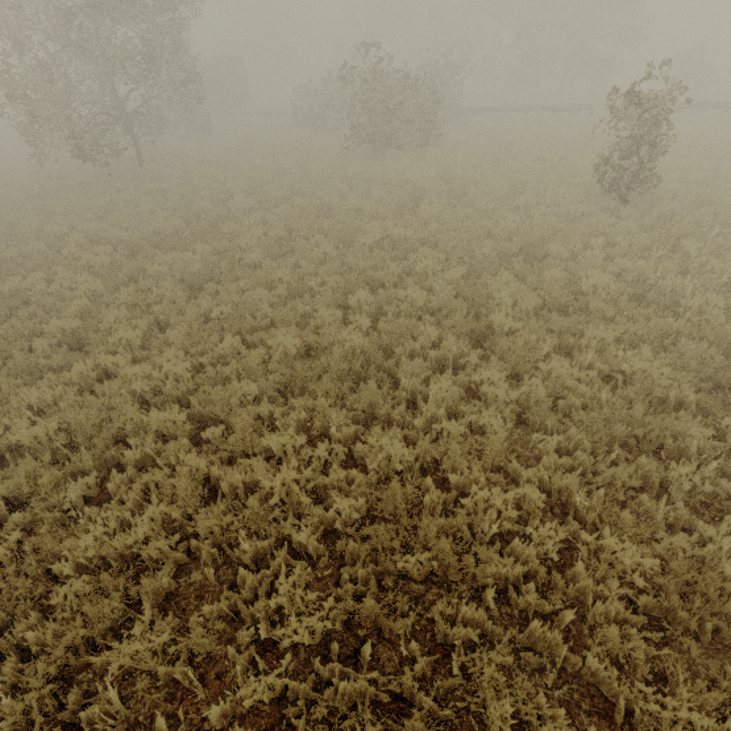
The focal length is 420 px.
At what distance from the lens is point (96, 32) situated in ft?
68.2

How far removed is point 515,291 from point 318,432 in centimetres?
547

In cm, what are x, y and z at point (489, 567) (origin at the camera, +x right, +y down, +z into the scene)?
(124, 204, 422)

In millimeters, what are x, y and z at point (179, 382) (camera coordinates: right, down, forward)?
(-3134, 299, 6952)

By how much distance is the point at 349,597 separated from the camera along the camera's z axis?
4010 mm

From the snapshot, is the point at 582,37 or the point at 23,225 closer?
the point at 23,225

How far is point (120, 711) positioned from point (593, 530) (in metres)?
4.83

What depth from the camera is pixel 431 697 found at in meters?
3.25

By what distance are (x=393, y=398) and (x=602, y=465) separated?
304 centimetres

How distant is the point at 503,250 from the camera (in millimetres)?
10451

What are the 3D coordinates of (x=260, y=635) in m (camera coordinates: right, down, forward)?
(-1.04, 2.65, 3.98)

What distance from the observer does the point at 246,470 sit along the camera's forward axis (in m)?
5.43

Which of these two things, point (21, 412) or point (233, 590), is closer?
point (233, 590)

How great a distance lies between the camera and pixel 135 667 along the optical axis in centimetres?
352

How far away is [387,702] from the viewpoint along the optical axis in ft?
11.5

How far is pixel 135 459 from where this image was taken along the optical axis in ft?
18.9

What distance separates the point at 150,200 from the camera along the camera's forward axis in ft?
57.2

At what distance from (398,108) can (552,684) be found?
2349cm

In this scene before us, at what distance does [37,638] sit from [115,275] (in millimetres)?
9469

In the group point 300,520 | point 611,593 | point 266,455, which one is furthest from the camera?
point 266,455

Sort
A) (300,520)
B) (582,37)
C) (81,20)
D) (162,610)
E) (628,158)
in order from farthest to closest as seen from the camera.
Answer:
(582,37) → (81,20) → (628,158) → (300,520) → (162,610)

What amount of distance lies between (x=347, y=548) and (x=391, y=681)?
137 cm

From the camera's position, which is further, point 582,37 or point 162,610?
point 582,37
